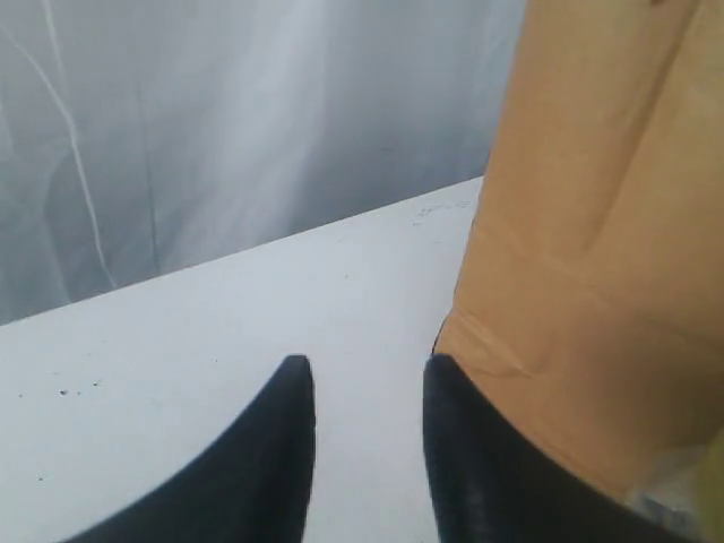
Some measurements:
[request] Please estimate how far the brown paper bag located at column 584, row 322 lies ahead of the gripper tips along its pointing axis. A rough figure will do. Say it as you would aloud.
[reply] Thirteen centimetres.
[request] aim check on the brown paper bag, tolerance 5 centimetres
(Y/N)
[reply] N.
